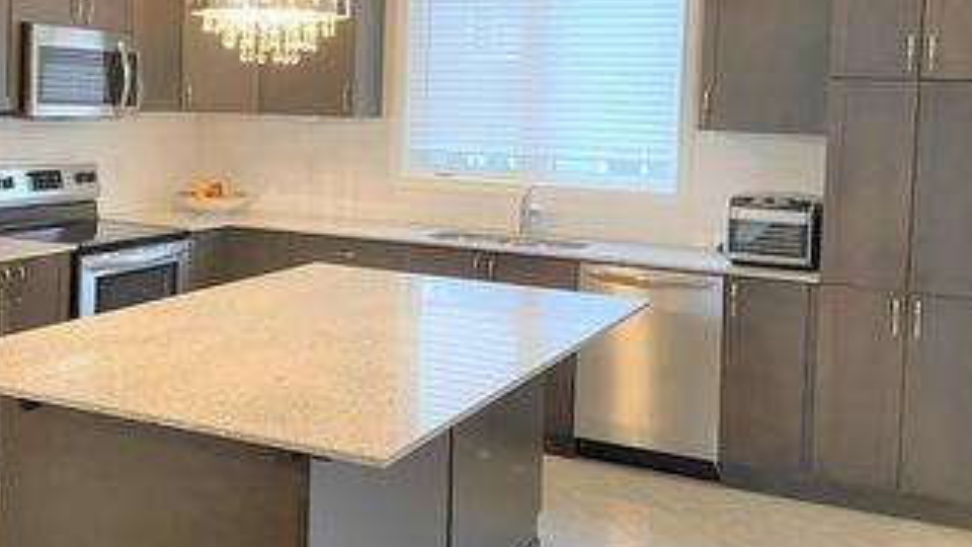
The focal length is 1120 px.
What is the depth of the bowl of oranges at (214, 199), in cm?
578.5
